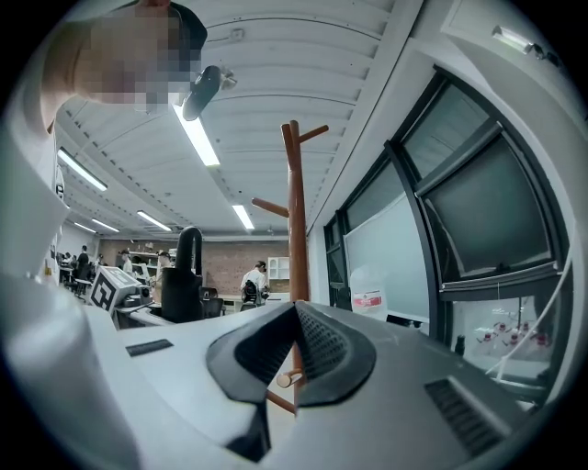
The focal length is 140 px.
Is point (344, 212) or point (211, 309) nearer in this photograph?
point (211, 309)

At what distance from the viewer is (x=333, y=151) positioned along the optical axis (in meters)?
1.764

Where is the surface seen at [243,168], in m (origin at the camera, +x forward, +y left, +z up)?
(1.988, 0.833, 1.029)

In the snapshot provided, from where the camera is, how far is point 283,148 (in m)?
1.701

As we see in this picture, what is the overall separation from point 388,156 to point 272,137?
1439 millimetres

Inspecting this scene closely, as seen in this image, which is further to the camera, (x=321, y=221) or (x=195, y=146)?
(x=321, y=221)

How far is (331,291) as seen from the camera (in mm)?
3203

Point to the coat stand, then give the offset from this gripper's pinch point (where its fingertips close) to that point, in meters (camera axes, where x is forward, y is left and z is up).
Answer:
(296, 211), offset (0.154, -0.007, 0.095)

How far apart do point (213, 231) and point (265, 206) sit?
16.129 feet

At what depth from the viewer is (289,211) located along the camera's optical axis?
265 millimetres

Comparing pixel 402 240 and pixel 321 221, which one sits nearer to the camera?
pixel 402 240

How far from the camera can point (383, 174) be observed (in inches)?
62.08

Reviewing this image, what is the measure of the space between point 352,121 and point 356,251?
189.9 centimetres

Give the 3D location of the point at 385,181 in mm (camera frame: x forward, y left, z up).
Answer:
(1552, -1152, 679)

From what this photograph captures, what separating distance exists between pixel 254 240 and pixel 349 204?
3.116 meters

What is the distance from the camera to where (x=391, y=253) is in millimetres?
1415

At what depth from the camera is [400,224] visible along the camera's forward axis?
1.286 metres

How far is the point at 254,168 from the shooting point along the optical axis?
2.018 meters
